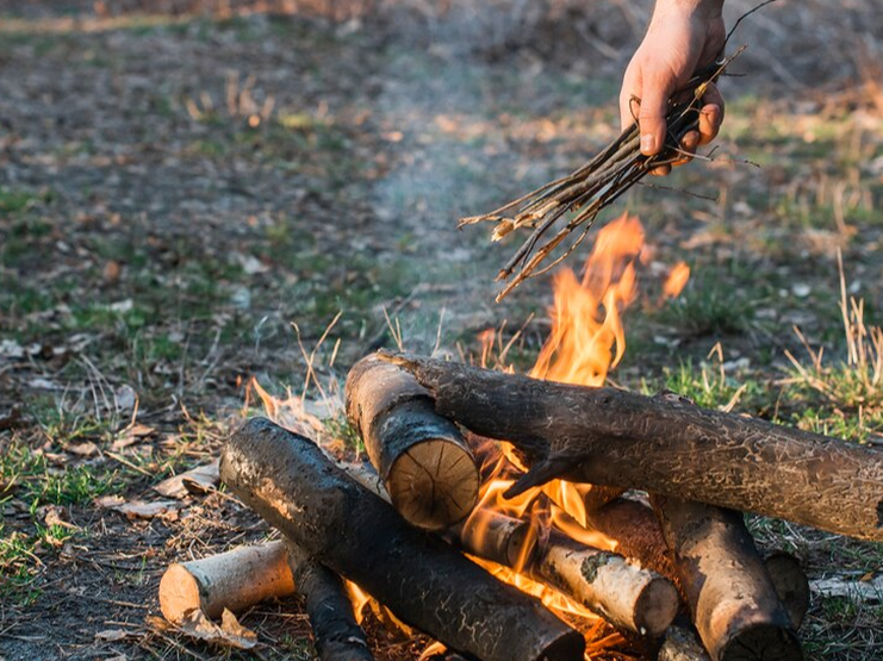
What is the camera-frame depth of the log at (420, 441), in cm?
247.3
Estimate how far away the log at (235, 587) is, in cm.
268.0
